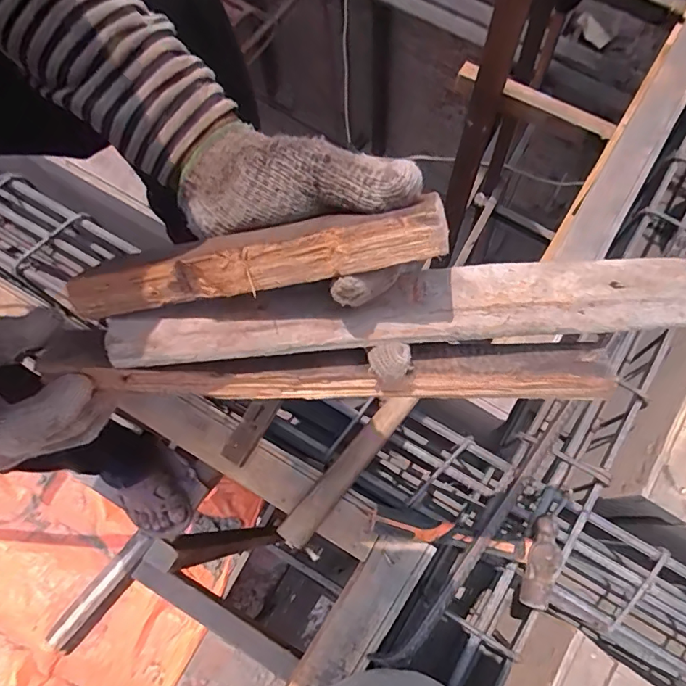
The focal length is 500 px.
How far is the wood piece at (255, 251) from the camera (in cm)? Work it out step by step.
Edge pixels: (68, 301), (447, 222)
Physical size ~ 19.1 cm
Size in pixels = sqrt((447 - 68)**2 + (301 - 222)**2) = 387 px
Distance from the camera = focal length * physical size / size in pixels = 500 * 19.1 / 387 = 24.7 cm
